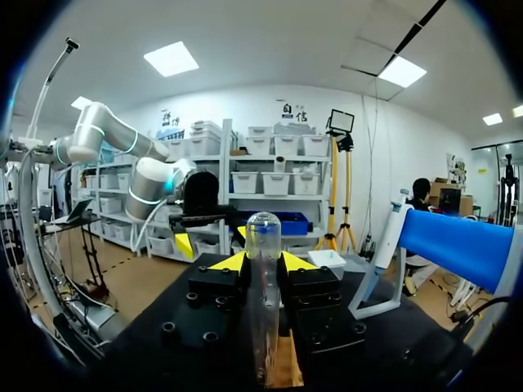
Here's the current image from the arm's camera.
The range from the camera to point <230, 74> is two hundred six centimetres.
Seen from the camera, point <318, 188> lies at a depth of two hundred twelve centimetres.
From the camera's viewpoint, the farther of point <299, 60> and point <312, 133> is point <312, 133>.
